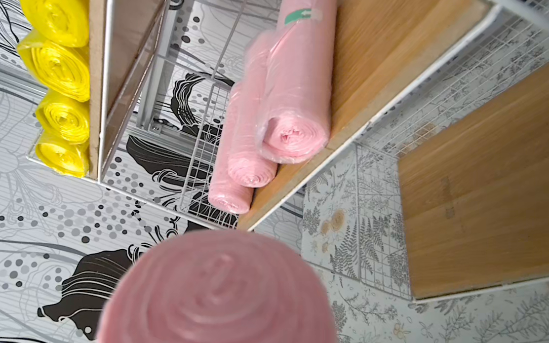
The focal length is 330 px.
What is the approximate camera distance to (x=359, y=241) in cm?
59.4

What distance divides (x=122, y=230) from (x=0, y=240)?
21.9 cm

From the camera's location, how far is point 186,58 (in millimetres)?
597

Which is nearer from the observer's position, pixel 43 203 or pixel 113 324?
pixel 113 324

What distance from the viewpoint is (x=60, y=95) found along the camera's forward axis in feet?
0.766

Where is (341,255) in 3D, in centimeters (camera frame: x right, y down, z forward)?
(11.0, 13.5, 62.3)

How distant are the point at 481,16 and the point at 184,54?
524 millimetres

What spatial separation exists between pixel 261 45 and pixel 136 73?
0.136 m

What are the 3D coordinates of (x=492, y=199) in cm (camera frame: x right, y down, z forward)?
(22.3, 2.5, 40.3)

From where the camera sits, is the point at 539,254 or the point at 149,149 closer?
the point at 539,254

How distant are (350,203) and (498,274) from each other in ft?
0.933

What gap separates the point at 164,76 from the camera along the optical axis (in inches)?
24.86

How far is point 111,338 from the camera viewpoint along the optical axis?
6.3cm

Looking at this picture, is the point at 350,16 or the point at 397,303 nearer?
the point at 350,16

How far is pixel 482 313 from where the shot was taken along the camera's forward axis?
1.288ft

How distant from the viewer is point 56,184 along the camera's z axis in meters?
0.616

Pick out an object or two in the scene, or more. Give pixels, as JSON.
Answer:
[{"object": "roll", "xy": [216, 332]}]

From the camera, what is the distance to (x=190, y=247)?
0.078 metres
